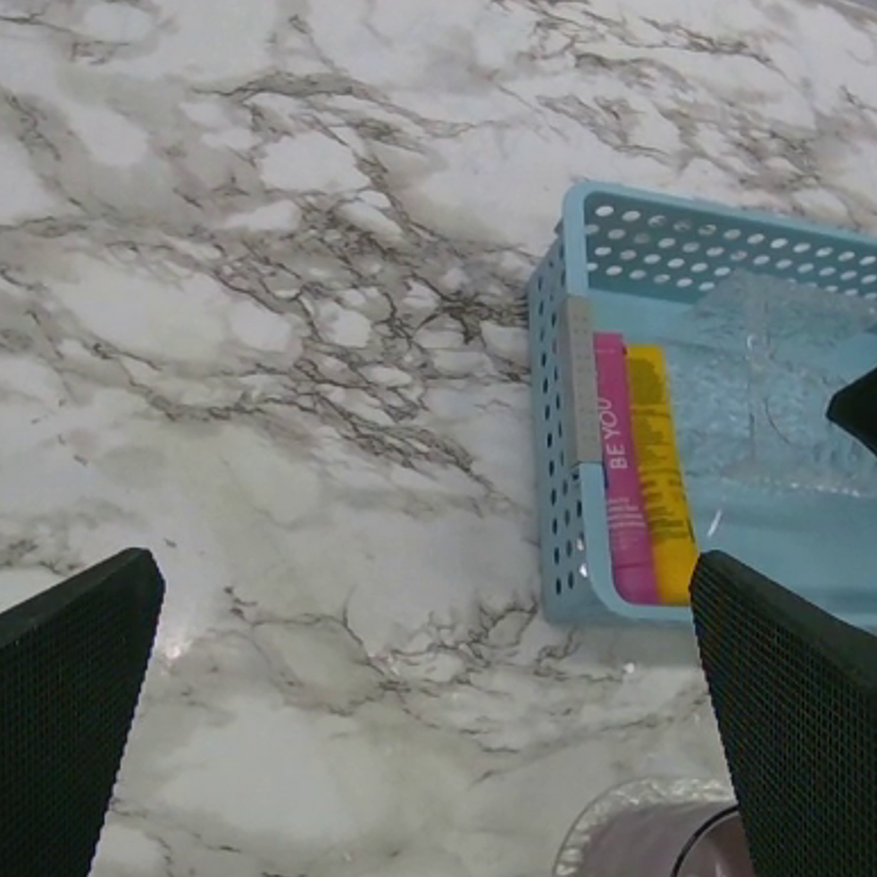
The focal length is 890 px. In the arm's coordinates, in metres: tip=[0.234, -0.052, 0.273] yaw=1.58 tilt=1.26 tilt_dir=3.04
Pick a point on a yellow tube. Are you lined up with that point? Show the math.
Yellow tube: pixel (655, 446)
Where the gripper would land if lowered straight down: (250, 712)
Offset right in the image: about 0.191 m
Offset up in the image: about 0.136 m
Image right, in the arm's axes = (cos(yaw), sin(yaw)) = (cos(1.58), sin(1.58)) = (-0.009, 1.000)
Image up, in the arm's axes = (-sin(yaw), cos(yaw)) = (-1.000, -0.009)
Move = offset right * image right + offset up * image up = 0.191 * (-0.009, 1.000) + 0.136 * (-1.000, -0.009) = (-0.138, 0.190) m
Target = tip + move = (0.234, -0.052) + (-0.138, 0.190) = (0.096, 0.138) m
Distance to move = sqrt((-0.138)^2 + 0.190^2) = 0.235 m
Lined up (within 0.02 m)? 0.235 >= 0.02, so no
